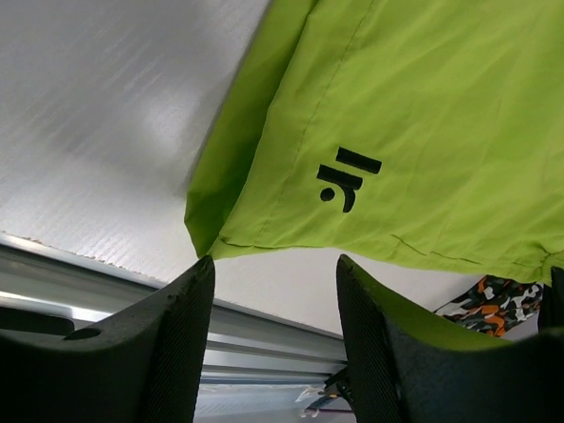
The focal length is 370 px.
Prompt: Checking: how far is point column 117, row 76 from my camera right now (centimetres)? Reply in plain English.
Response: Looks like 10.6 cm.

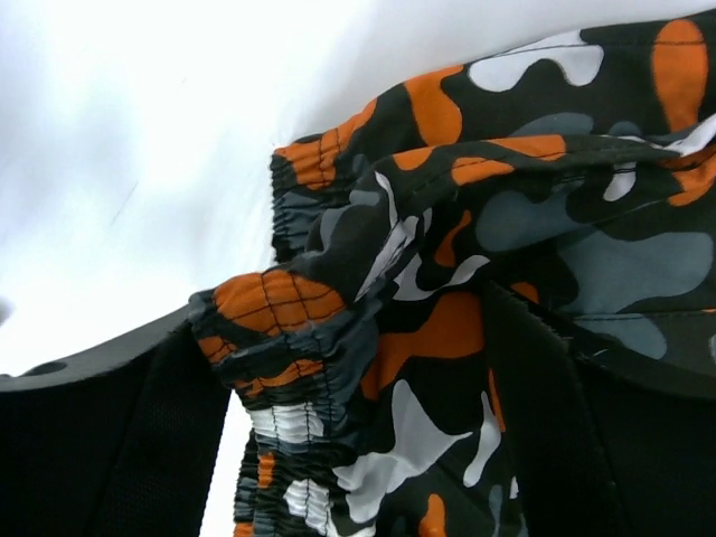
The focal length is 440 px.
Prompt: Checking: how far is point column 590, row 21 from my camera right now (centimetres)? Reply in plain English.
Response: Looks like 14.4 cm.

